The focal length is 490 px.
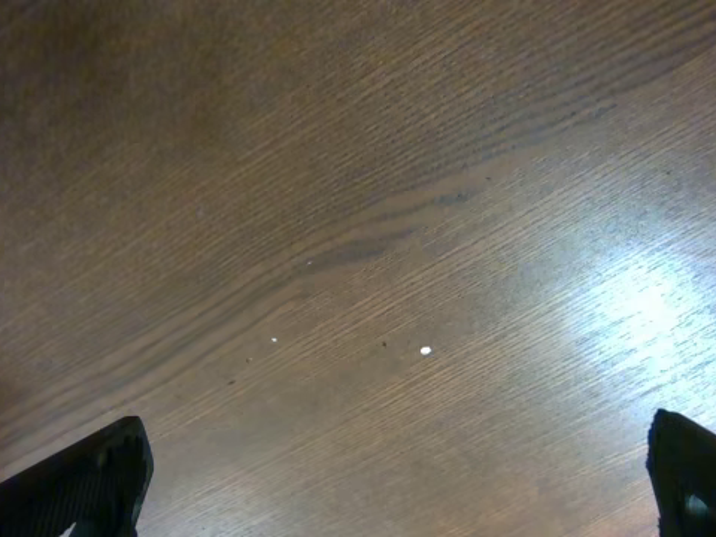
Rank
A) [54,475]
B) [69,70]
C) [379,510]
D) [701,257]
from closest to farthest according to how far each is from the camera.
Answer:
[54,475], [69,70], [701,257], [379,510]

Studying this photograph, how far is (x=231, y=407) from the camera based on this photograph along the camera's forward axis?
26.7 centimetres

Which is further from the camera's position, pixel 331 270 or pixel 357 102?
pixel 331 270

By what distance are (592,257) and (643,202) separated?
3.6cm

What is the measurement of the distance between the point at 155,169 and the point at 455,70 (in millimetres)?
146

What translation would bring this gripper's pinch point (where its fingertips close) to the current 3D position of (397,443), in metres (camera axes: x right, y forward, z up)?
(0.018, 0.178, -0.065)

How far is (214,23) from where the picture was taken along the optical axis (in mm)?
212

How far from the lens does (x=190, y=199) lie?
234 millimetres

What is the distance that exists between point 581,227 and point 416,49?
0.117 m

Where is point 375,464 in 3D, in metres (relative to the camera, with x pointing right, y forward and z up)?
(0.010, 0.277, -0.112)

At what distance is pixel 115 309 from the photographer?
25.1cm

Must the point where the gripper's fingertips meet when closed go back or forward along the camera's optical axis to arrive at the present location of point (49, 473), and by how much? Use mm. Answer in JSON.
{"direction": "back", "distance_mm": 21}

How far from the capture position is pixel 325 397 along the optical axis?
26.5 cm

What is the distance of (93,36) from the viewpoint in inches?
8.44

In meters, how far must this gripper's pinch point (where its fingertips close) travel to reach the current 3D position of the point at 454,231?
0.158

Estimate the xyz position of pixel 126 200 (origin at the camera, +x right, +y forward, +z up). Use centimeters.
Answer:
(-11.0, 23.5, 3.2)

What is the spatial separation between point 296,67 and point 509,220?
0.123 metres

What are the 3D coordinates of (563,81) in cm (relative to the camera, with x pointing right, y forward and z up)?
(9.4, 21.6, 8.6)

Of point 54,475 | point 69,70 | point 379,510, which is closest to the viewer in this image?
point 54,475

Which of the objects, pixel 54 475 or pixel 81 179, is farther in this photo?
pixel 81 179

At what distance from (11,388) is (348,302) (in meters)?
0.187

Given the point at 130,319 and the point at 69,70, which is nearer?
the point at 69,70

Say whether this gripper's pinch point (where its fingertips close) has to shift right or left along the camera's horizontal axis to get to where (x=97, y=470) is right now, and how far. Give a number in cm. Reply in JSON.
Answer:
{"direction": "left", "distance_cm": 4.8}

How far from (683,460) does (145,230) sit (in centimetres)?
23.1

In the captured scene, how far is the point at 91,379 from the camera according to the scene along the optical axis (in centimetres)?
26.3

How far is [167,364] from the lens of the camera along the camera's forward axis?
0.854 feet

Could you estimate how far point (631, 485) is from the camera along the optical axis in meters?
0.280
